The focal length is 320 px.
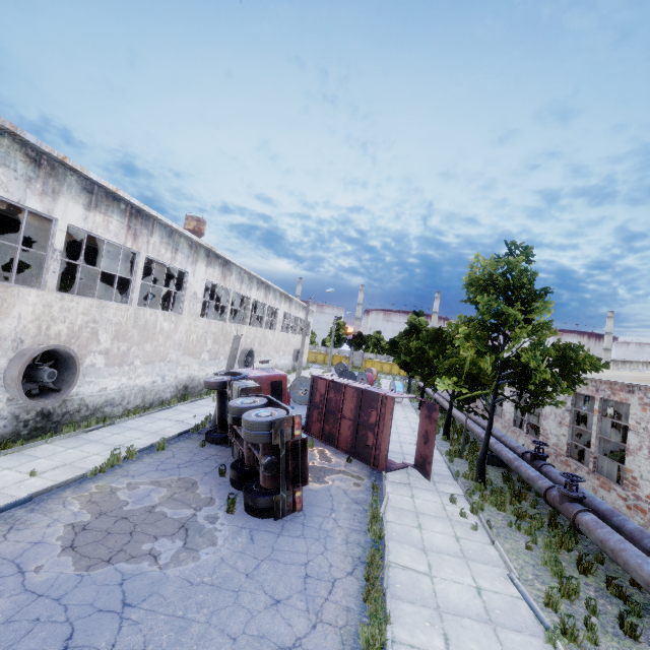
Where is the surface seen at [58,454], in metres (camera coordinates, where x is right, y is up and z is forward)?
(-8.95, -4.35, 10.91)

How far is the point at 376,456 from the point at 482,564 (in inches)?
225

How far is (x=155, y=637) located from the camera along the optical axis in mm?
5125

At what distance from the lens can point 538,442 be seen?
46.4 feet

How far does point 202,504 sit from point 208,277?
15.9m

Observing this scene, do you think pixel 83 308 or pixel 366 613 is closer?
pixel 366 613

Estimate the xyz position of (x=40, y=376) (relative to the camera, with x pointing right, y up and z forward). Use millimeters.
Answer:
(-9896, -1782, 11289)

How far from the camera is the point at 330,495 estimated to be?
1072 centimetres

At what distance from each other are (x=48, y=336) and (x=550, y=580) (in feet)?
56.2

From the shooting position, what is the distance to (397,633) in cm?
581

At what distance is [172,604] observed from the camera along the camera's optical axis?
5754 millimetres

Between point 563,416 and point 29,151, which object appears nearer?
point 29,151

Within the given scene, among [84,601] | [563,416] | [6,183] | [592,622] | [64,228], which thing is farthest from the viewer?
[563,416]

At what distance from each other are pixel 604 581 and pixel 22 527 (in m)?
13.9

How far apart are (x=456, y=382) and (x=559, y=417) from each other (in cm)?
754

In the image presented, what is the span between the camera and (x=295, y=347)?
4691 centimetres

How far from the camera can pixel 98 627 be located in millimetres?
5160

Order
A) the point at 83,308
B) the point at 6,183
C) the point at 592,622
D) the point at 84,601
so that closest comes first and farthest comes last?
1. the point at 84,601
2. the point at 592,622
3. the point at 6,183
4. the point at 83,308

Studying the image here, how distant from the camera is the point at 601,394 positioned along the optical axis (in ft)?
44.6

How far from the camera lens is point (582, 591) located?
765 cm

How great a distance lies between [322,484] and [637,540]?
8.61 metres

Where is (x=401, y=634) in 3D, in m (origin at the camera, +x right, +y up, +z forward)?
(1.37, -5.52, 5.80)

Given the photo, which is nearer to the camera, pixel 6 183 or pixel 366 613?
pixel 366 613
